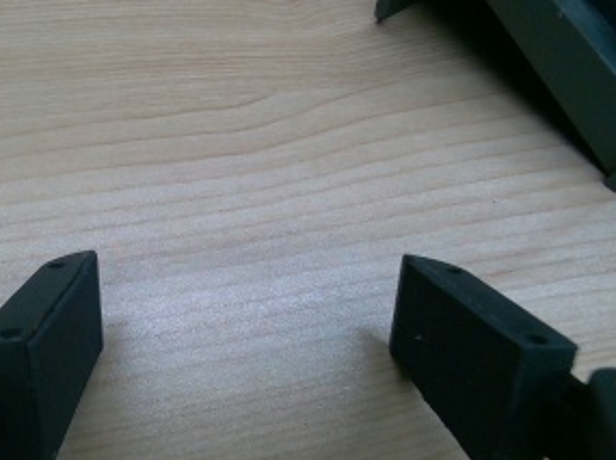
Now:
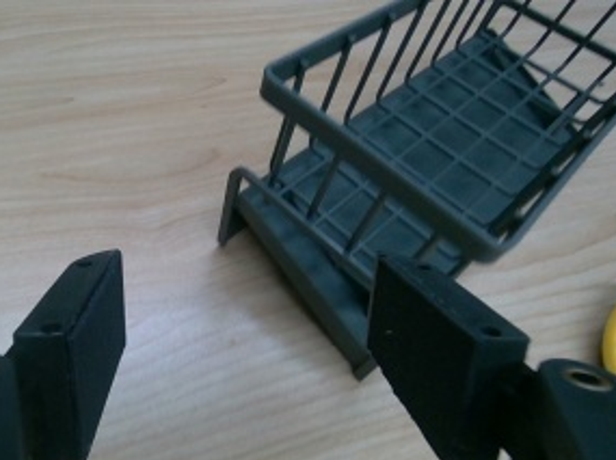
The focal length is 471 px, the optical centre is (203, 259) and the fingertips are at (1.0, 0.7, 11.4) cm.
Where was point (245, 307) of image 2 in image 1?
[419, 91]
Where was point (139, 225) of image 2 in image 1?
[260, 0]
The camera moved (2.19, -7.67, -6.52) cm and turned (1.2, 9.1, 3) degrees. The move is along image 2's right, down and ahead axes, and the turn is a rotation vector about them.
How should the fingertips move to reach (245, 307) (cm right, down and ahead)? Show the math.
In image 1: (419, 91)
Lens distortion: small
With the camera's turn undone = (419, 91) rotated by (-1.2, -9.1, -3) degrees = (325, 102)
Parallax in y = 102 - 307 = -205 px
Pixels from centre = 102 - 259 = -157 px
Depth = (focal length * move down - pixels from centre * move ahead) / parallax = (471 * (-7.67) - (-157) * (-6.52)) / (-205) = (-3612.57 - 1023.64) / (-205) = -4636.21 / (-205) = 22.6 cm
Right of the camera = (x - centre x) * depth / focal length = (245 - 203) * 22.6 / 471 = 2.0 cm
Down from the camera = (y - centre y) * depth / focal length = (307 - 259) * 22.6 / 471 = 2.3 cm
Offset = (right, down, depth) - fingertips = (2.0, 2.3, 22.6) - (1.0, 0.7, 11.4) = (1.0, 1.6, 11.2) cm
Would closing now pinch that exact spot? no
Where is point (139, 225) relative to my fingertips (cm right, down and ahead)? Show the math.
In image 1: (260, 0)
Lens distortion: small
With the camera's turn undone = (260, 0) rotated by (-1.2, -9.1, -3) degrees = (172, 13)
Parallax in y = 13 - 225 = -212 px
Pixels from centre = 13 - 259 = -246 px
Depth = (focal length * move down - pixels from centre * move ahead) / parallax = (471 * (-7.67) - (-246) * (-6.52)) / (-212) = (-3612.57 - 1603.92) / (-212) = -5216.49 / (-212) = 24.6 cm
Right of the camera = (x - centre x) * depth / focal length = (139 - 203) * 24.6 / 471 = -3.3 cm
Down from the camera = (y - centre y) * depth / focal length = (225 - 259) * 24.6 / 471 = -1.8 cm
Offset = (right, down, depth) - fingertips = (-3.3, -1.8, 24.6) - (1.0, 0.7, 11.4) = (-4.3, -2.5, 13.2) cm
Would closing now pinch that exact spot? no
